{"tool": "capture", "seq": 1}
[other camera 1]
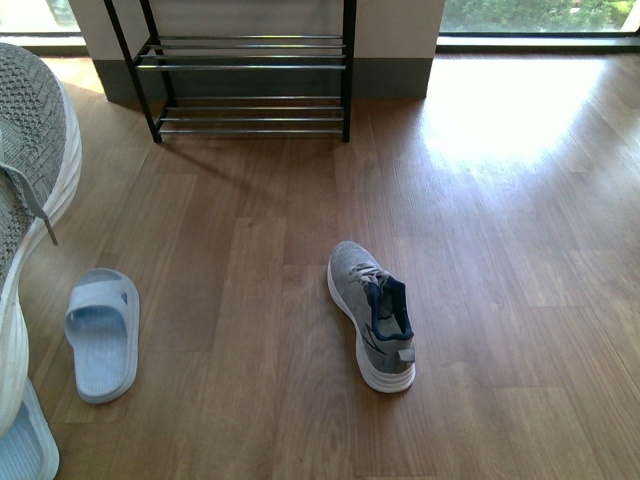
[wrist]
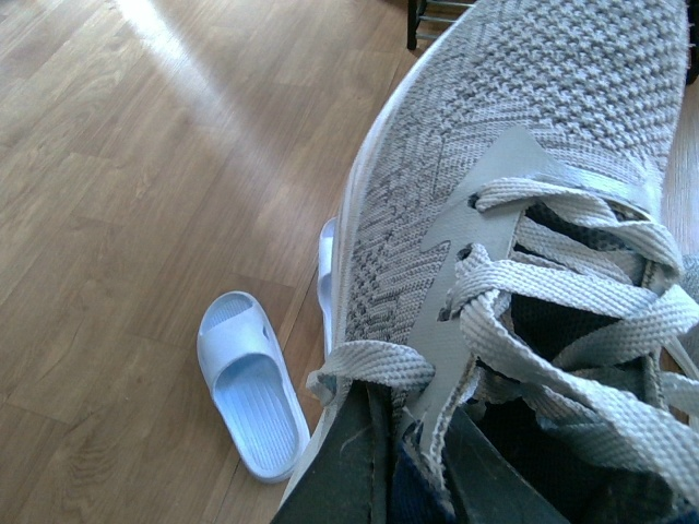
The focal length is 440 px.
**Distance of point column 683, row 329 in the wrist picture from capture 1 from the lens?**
7.7cm.

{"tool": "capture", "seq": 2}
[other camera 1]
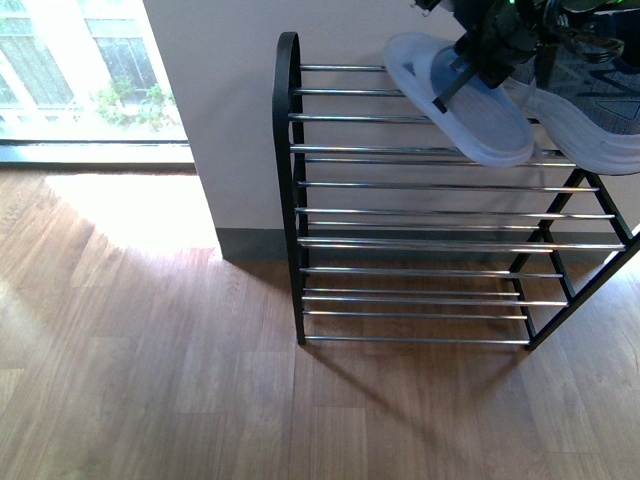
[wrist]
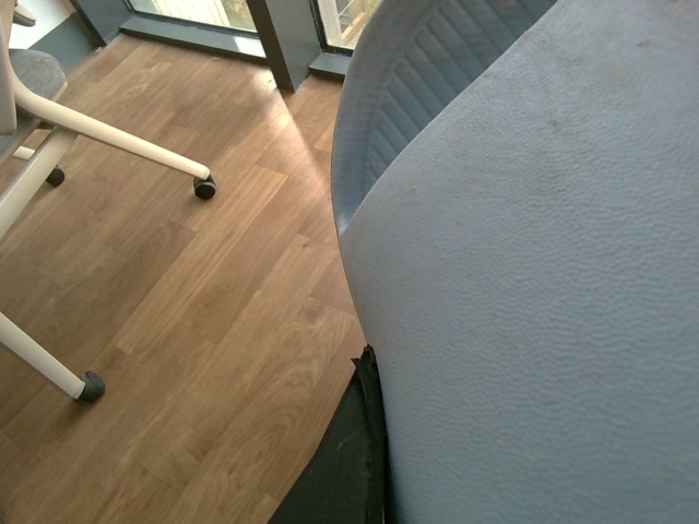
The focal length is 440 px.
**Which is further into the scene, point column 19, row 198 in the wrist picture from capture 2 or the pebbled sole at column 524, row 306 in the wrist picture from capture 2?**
Point column 19, row 198 in the wrist picture from capture 2.

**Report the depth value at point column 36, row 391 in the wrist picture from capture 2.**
80.8cm.

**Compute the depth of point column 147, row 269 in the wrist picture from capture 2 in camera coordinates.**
91.9cm.

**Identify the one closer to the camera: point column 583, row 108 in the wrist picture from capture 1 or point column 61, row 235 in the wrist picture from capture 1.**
Point column 583, row 108 in the wrist picture from capture 1.

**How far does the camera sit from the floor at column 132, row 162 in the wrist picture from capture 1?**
80.4cm.

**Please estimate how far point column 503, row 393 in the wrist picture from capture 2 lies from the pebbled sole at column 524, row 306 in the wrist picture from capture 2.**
1.3cm.

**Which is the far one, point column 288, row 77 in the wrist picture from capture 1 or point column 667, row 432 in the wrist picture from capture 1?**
Point column 288, row 77 in the wrist picture from capture 1.

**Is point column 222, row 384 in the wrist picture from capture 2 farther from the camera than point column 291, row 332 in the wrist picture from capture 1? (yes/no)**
Yes.

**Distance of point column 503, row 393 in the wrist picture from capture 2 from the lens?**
6.3cm.

